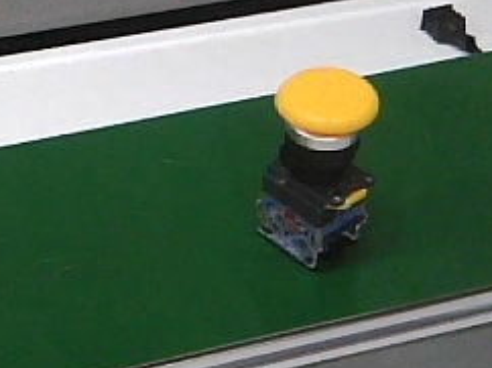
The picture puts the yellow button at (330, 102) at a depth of 36.8 cm.
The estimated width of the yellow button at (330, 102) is 3.7 cm.
